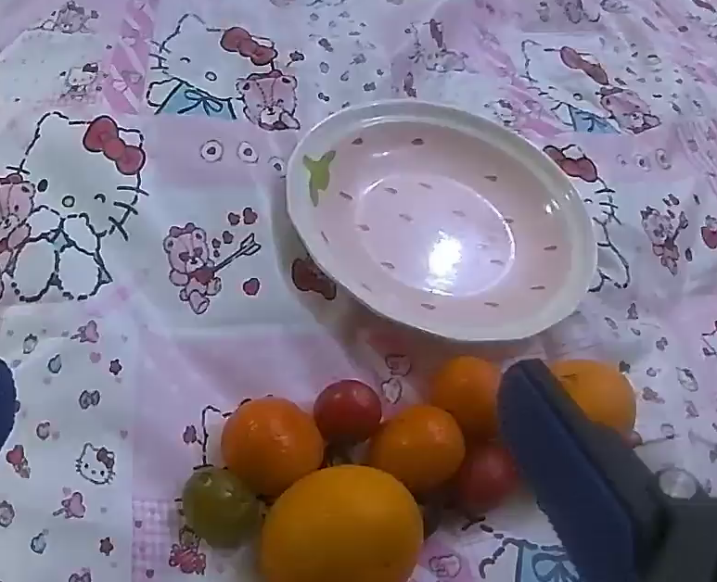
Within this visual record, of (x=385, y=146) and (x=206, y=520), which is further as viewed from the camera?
(x=385, y=146)

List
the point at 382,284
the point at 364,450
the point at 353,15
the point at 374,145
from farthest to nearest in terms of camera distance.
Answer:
the point at 353,15
the point at 374,145
the point at 382,284
the point at 364,450

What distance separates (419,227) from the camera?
358 millimetres

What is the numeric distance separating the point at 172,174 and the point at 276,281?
0.297 ft

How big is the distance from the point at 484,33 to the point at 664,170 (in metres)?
0.219

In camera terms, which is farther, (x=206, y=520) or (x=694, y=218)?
(x=694, y=218)

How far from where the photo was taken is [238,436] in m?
0.227

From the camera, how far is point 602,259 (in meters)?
0.361

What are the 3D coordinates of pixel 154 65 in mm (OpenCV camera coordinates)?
(-144, -160, 366)

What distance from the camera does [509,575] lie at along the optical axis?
0.760 feet

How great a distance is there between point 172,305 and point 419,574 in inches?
6.96

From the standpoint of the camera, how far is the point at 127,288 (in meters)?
0.270

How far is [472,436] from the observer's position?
259mm

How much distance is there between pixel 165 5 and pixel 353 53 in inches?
6.37

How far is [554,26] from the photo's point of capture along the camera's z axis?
0.531 metres

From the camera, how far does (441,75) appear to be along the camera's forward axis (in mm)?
453

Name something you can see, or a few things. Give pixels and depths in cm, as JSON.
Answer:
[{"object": "cloth", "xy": [159, 68], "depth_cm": 36.5}, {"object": "empty pink strawberry plate", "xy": [441, 221], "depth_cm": 36.5}, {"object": "dark green tomato", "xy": [221, 505], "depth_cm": 20.9}]

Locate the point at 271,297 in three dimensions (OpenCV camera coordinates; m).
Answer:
(-0.044, 0.004, 0.291)
